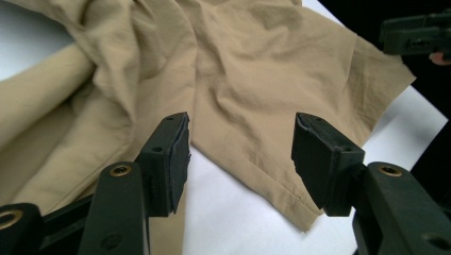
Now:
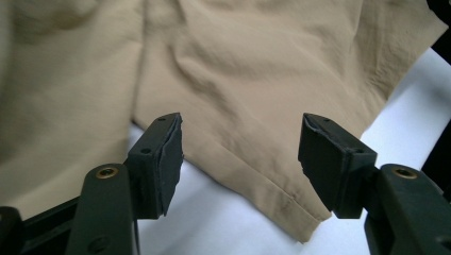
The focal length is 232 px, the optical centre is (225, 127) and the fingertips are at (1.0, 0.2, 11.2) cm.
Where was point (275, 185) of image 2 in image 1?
[287, 190]
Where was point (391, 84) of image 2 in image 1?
[374, 119]
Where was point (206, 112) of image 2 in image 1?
[239, 137]
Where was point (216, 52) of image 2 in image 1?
[245, 95]
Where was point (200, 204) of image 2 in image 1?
[236, 206]
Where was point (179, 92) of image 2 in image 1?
[219, 123]
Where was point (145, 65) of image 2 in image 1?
[196, 103]
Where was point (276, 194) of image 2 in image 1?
[287, 196]
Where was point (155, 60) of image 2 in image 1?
[201, 98]
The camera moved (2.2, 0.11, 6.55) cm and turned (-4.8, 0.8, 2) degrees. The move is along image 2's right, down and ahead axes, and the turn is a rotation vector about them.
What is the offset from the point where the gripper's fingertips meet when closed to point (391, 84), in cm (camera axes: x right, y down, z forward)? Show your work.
In image 1: (374, 119)
Lens distortion: small
Corrected for the turn = (374, 119) rotated by (4.8, -0.8, -2) degrees = (370, 94)
Disparity in x = 370 - 391 = -21 px
Pixels from centre = 370 - 225 = 145 px
Depth = (focal length * move right - pixels from centre * move ahead) / disparity = (232 * 2.2 - 145 * 6.55) / (-21) = (510.4 - 949.75) / (-21) = -439.35 / (-21) = 20.9 cm
Right of the camera: about 15.2 cm
Down from the camera: about -4.0 cm
From the fingertips = (right, down, depth) - fingertips = (15.2, -4.0, 20.9) - (1.0, 0.2, 11.2) = (14.2, -4.2, 9.7) cm
Between the fingers? no
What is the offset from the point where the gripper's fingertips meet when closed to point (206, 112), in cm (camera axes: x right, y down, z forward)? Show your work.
In image 1: (239, 137)
Lens distortion: small
Corrected for the turn = (239, 137) rotated by (4.8, -0.8, -2) degrees = (236, 117)
Disparity in x = 236 - 206 = 30 px
Pixels from centre = 236 - 225 = 11 px
Depth = (focal length * move right - pixels from centre * move ahead) / disparity = (232 * 2.2 - 11 * 6.55) / 30 = (510.4 - 72.05) / 30 = 438.35 / 30 = 14.6 cm
Right of the camera = (x - centre x) * depth / focal length = (206 - 225) * 14.6 / 232 = -1.2 cm
Down from the camera = (y - centre y) * depth / focal length = (112 - 127) * 14.6 / 232 = -0.9 cm
From the fingertips = (right, down, depth) - fingertips = (-1.2, -0.9, 14.6) - (1.0, 0.2, 11.2) = (-2.2, -1.1, 3.4) cm
Between the fingers? no
